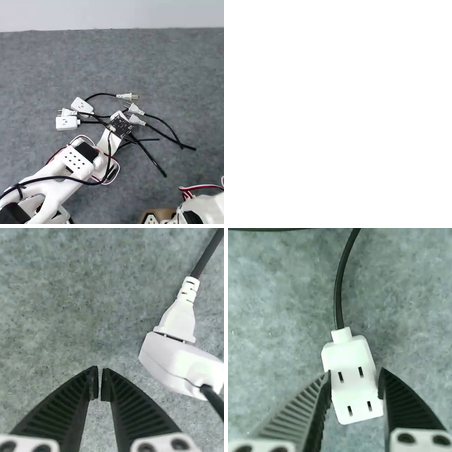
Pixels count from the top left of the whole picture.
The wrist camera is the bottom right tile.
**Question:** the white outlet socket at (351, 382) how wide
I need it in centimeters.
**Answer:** ~2.6 cm

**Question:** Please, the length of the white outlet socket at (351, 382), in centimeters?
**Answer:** ~5.3 cm

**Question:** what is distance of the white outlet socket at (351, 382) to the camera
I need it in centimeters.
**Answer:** ~11.7 cm

